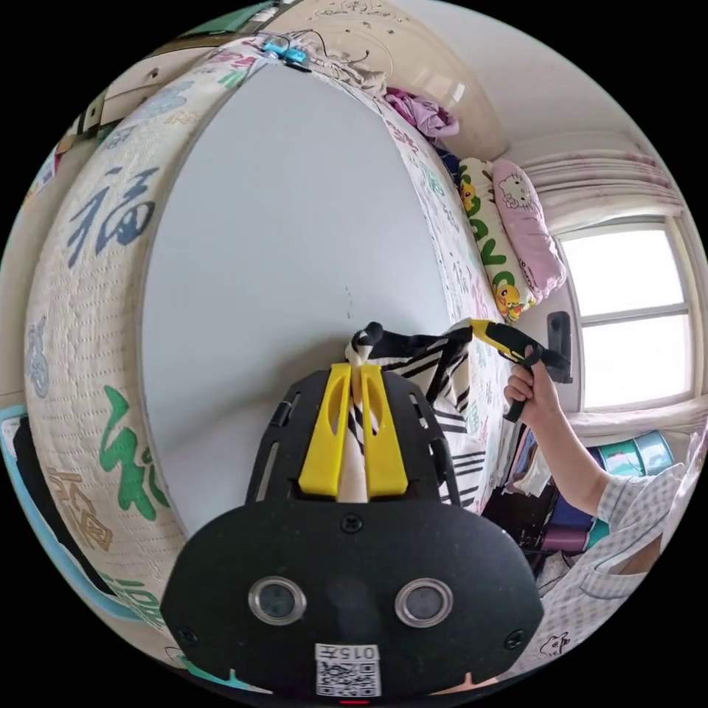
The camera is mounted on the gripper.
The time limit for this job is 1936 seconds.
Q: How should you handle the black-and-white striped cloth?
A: Grip it gently without snagging it.
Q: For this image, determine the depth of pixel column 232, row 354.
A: Approximately 12.6 cm.
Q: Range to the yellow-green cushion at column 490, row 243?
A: The yellow-green cushion at column 490, row 243 sits about 80.2 cm away.
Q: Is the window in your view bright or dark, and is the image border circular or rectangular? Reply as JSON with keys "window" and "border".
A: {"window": "bright", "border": "circular"}
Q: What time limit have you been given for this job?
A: The time limit is 1936 seconds.
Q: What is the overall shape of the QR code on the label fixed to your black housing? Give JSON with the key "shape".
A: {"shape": "square"}
